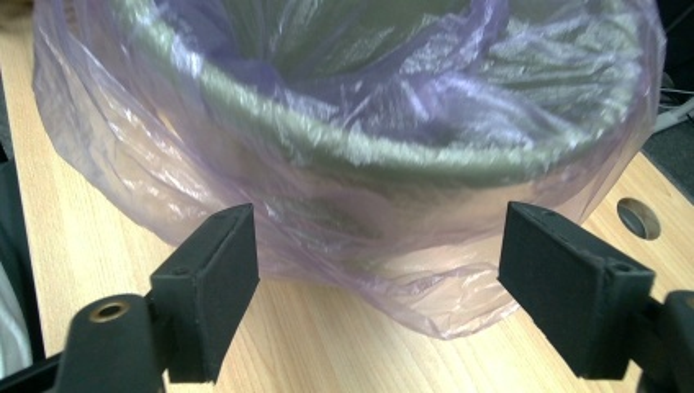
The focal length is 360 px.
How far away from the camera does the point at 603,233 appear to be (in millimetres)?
354

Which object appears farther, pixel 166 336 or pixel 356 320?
pixel 356 320

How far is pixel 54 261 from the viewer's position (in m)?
0.246

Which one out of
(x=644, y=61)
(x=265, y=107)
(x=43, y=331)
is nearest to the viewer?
(x=265, y=107)

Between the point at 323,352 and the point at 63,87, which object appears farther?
the point at 323,352

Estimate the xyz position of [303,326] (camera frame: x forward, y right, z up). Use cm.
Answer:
(25.7, -3.1, -9.4)

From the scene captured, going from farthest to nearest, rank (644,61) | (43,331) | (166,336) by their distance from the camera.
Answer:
(43,331) > (644,61) > (166,336)

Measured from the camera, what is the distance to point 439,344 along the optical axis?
0.270 meters

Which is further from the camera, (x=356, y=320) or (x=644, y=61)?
(x=356, y=320)

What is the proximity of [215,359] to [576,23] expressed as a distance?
0.174 meters

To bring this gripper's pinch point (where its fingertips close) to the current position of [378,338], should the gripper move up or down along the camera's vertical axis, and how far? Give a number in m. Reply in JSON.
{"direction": "down", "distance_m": 0.099}

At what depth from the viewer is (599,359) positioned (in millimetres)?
67

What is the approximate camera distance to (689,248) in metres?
0.368

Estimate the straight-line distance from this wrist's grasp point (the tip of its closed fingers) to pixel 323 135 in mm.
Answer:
32

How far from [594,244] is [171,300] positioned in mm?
83

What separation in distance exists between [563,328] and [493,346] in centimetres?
23.2

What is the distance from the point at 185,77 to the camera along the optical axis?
101mm

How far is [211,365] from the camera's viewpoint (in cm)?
6.9

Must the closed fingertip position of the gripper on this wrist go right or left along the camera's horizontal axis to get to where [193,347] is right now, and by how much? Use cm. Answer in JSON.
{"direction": "left", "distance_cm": 3.7}

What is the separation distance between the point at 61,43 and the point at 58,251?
0.183 meters

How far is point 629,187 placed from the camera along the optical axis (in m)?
0.394

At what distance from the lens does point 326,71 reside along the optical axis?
0.756 feet

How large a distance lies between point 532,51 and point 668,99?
2.057m

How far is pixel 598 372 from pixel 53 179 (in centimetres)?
34.7

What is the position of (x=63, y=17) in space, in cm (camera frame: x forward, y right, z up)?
(12.6, -10.1, 6.4)

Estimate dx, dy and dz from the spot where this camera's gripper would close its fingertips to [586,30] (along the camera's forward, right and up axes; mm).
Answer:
(29, 87, 73)

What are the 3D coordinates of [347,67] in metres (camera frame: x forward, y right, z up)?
(0.231, 0.001, 0.084)
